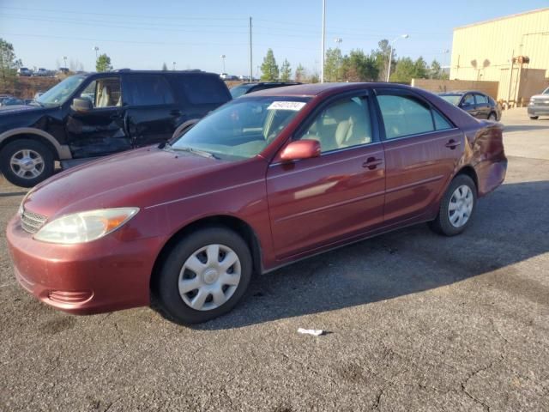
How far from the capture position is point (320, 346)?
273 cm

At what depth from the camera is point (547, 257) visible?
4.11 metres

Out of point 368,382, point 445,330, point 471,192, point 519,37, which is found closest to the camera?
point 368,382

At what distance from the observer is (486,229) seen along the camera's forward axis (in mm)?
4918

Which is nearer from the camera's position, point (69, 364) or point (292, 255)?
point (69, 364)

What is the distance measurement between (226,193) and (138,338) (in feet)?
3.72

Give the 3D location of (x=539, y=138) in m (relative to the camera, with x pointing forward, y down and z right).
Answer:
(13.57, -2.14, 8.43)

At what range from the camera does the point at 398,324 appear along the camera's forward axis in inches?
117

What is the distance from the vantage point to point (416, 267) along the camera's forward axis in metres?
3.89

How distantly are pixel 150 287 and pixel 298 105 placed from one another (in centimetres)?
185

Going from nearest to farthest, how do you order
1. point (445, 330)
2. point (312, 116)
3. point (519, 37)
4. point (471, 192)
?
point (445, 330)
point (312, 116)
point (471, 192)
point (519, 37)

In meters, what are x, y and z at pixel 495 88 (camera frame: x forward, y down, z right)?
(33.62, -9.22, 17.39)

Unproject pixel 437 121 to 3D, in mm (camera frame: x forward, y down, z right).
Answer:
(4414, -873, 1688)

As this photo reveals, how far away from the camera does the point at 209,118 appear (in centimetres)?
425

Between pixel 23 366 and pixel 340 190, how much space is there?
249 cm

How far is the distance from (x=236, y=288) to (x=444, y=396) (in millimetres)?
1502

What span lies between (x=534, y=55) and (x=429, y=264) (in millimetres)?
44299

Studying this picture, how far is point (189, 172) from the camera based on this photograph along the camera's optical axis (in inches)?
117

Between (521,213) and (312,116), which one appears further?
(521,213)

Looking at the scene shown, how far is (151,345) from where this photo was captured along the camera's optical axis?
9.12ft

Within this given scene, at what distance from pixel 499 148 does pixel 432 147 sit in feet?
4.82

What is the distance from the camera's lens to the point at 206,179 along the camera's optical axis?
291 centimetres
